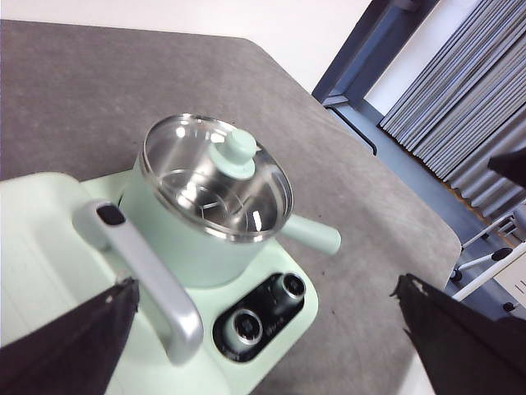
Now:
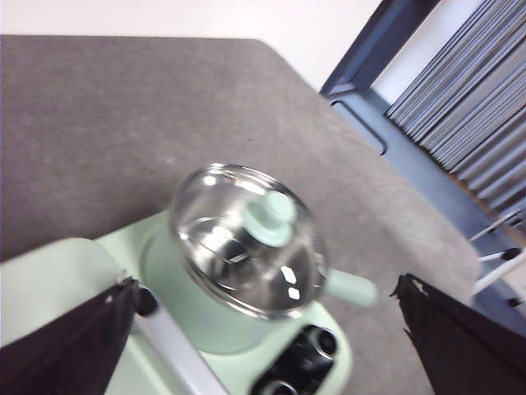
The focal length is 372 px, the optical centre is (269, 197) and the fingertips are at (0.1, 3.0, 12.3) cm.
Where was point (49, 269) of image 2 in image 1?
[28, 192]
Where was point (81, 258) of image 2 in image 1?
[58, 187]
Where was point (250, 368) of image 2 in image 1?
[220, 301]
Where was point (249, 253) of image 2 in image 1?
[219, 200]
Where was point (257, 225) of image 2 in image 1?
[223, 160]
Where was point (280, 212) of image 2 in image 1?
[243, 144]
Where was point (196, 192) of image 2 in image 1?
[169, 142]
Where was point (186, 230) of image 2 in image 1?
[161, 176]
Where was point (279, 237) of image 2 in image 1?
[244, 171]
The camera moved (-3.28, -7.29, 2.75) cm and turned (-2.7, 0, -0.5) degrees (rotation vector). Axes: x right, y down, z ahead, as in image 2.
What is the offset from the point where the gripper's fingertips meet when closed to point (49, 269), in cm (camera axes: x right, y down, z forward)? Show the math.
In image 1: (28, 192)
Lens distortion: small
Corrected for the turn = (28, 192) rotated by (2.7, 0, 0.5) degrees = (28, 172)
Parallax in y = 172 - 269 = -97 px
Pixels from centre = 172 - 197 = -25 px
Depth = (focal length * move down - pixels from centre * move ahead) / parallax = (372 * (-7.29) - (-25) * 2.75) / (-97) = (-2711.88 - (-68.75)) / (-97) = -2643.13 / (-97) = 27.2 cm
Right of the camera: about -15.9 cm
Down from the camera: about 5.2 cm
Offset = (right, down, depth) - fingertips = (-15.9, 5.2, 27.2) - (0.1, 3.0, 12.3) = (-16.0, 2.2, 14.9) cm
Between the fingers? no
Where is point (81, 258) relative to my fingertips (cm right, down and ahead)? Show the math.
In image 1: (58, 187)
Lens distortion: small
Corrected for the turn = (58, 187) rotated by (2.7, 0, 0.5) degrees = (58, 168)
Parallax in y = 168 - 258 = -90 px
Pixels from centre = 168 - 197 = -29 px
Depth = (focal length * move down - pixels from centre * move ahead) / parallax = (372 * (-7.29) - (-29) * 2.75) / (-90) = (-2711.88 - (-79.75)) / (-90) = -2632.13 / (-90) = 29.2 cm
Right of the camera: about -14.6 cm
Down from the camera: about 4.7 cm
Offset = (right, down, depth) - fingertips = (-14.6, 4.7, 29.2) - (0.1, 3.0, 12.3) = (-14.7, 1.7, 16.9) cm
Between the fingers? no
